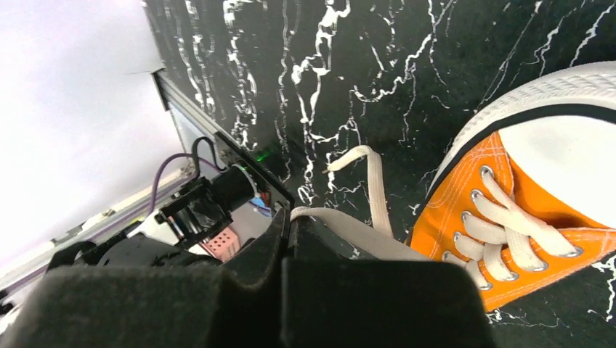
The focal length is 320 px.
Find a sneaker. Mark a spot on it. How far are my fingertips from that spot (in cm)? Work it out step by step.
Where the fingertips would meet: at (291, 214), depth ≈ 14.9 cm
Sneaker: at (516, 220), depth ≈ 14.8 cm
Ahead = object depth - fingertip depth = 14.8 - 14.9 = -0.1 cm
Right of the fingertips ≈ 10.6 cm
Down from the fingertips ≈ 0.3 cm
Distance = sqrt(ahead^2 + right^2 + down^2) = sqrt((-0.1)^2 + 10.6^2 + 0.3^2) = 10.6 cm
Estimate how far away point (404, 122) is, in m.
0.228
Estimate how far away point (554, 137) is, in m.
0.123
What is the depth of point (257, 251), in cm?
9.0
